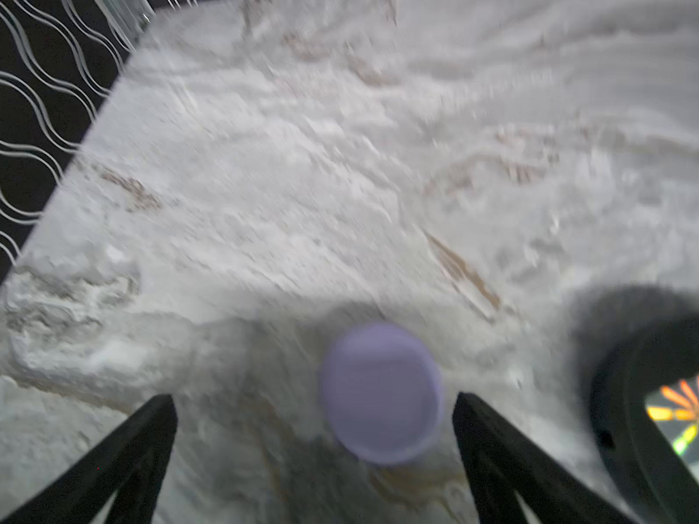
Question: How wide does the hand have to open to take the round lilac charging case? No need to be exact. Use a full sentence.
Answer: A gripper closing on the round lilac charging case needs an opening of about 5 cm.

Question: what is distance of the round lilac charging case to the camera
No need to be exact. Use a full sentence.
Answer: Along the camera's viewing axis, the round lilac charging case is 12 cm out.

